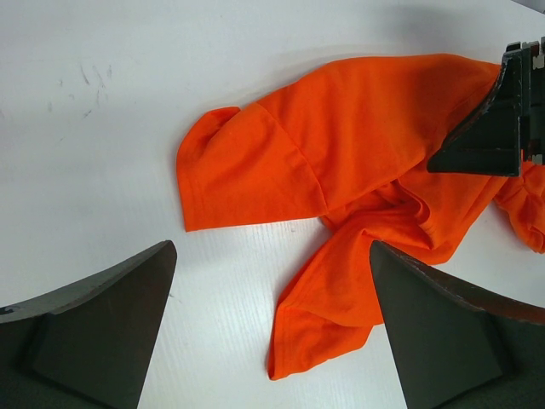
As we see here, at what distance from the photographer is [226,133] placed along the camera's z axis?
11.41 inches

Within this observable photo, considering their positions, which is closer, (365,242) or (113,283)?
(113,283)

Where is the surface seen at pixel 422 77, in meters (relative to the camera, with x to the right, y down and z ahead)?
(0.153, -0.137, 0.341)

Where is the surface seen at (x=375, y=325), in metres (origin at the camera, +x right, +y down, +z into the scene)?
(0.112, 0.129, 0.370)

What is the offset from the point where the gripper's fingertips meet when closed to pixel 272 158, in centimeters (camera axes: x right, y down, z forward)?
(0.0, -6.3, 15.3)

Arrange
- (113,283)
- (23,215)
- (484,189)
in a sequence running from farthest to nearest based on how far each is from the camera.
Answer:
(484,189) → (23,215) → (113,283)

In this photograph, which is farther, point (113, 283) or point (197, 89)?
point (197, 89)

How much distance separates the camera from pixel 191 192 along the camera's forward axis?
11.69 inches

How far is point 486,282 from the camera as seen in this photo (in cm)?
41.1

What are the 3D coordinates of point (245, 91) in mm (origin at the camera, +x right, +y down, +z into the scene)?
(-27, -112, 315)

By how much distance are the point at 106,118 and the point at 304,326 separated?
266mm

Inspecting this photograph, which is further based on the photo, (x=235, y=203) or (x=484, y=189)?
(x=484, y=189)

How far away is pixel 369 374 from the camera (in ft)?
1.226

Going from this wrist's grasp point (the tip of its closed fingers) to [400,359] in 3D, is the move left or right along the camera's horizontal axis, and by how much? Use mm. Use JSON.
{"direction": "right", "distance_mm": 45}

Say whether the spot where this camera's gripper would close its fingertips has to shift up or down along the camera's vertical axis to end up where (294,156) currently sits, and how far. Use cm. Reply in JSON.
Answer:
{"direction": "up", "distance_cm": 6.6}

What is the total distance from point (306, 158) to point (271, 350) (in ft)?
0.641

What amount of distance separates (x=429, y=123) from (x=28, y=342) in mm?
365

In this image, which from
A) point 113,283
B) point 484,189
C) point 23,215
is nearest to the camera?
point 113,283

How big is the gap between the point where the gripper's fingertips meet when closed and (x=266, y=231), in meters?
0.180

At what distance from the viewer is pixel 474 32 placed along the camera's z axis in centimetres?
38.1

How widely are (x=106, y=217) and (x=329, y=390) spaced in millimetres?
290

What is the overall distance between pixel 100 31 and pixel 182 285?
0.232 m

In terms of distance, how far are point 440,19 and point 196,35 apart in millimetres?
270

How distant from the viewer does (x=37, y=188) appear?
0.901 ft

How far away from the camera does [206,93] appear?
0.306 meters

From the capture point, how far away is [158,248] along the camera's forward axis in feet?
0.436

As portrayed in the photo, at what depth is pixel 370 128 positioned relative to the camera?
0.314 m
